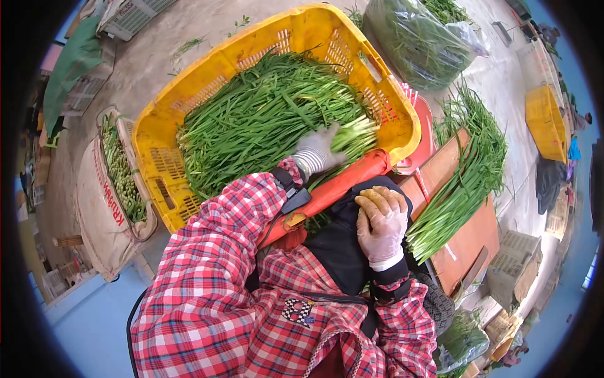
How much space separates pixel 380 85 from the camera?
0.425 meters

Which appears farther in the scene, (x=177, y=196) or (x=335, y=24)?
(x=177, y=196)

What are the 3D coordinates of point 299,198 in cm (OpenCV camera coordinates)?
(-2.1, 2.5, 39.4)

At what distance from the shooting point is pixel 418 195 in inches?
18.46

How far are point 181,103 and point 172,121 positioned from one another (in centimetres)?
7.1

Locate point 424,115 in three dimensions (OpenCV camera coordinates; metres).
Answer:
(0.428, -0.266, 0.597)

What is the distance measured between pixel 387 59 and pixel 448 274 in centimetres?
93.4

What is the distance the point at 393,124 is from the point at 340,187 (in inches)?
10.12

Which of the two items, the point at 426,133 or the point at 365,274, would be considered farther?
the point at 426,133

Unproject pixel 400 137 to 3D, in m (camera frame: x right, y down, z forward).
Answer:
(0.239, -0.130, 0.459)

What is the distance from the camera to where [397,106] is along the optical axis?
0.417 metres

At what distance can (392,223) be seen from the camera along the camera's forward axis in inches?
10.67

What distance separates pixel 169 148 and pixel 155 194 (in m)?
0.198

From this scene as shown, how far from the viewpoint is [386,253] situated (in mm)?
284

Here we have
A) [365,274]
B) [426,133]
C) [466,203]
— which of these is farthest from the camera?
[426,133]

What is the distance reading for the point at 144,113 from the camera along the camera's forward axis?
0.358 metres

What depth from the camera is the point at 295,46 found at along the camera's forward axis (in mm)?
510

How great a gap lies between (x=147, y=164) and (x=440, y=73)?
1.124 metres

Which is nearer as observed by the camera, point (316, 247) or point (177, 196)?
point (316, 247)

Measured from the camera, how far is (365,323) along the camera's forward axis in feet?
0.884

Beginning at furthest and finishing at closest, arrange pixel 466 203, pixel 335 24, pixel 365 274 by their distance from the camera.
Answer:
pixel 466 203, pixel 335 24, pixel 365 274

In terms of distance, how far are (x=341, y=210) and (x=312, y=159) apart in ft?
0.395

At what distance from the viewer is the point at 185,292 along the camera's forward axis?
141mm
